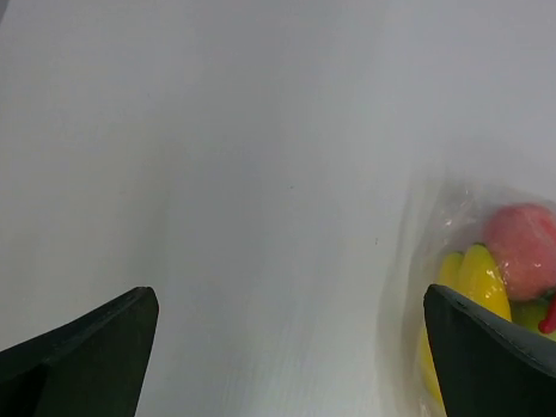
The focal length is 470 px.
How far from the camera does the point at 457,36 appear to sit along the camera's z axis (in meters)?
0.454

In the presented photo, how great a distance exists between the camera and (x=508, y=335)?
103 millimetres

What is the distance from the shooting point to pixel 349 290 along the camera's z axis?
1.256 feet

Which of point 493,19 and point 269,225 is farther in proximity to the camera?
point 493,19

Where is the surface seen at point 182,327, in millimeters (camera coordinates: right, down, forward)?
(-75, 93, 360)

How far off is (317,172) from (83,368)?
324mm

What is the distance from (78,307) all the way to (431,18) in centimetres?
40.8

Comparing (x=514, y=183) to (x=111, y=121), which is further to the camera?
(x=514, y=183)

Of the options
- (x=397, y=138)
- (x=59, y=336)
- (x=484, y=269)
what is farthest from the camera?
(x=397, y=138)

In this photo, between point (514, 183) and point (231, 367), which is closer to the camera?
point (231, 367)

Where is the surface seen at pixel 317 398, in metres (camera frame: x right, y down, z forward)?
(0.031, 0.150, 0.360)

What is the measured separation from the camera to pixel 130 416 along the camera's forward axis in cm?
12.0

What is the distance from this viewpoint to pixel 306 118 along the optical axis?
1.358 ft

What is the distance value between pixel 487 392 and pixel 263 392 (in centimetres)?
28.5

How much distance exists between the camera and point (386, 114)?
0.425 m

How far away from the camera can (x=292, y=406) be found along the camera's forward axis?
356mm

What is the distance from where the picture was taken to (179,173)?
0.389 meters

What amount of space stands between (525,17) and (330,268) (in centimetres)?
32.5

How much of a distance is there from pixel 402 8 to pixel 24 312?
0.423 m

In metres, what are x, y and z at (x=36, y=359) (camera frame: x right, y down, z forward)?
(-0.044, 0.028, 0.084)

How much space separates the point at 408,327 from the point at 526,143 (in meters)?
0.210

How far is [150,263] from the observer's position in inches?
14.53

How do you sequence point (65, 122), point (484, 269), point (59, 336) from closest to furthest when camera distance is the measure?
point (59, 336)
point (484, 269)
point (65, 122)
